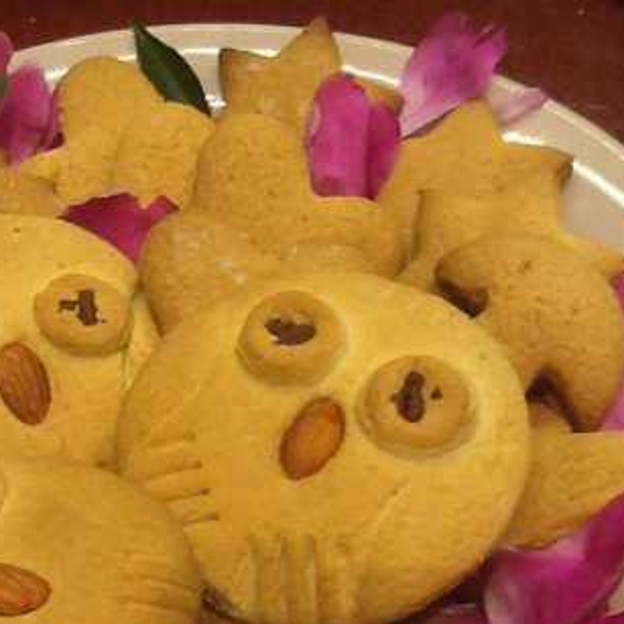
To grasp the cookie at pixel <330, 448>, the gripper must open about 7.7cm.
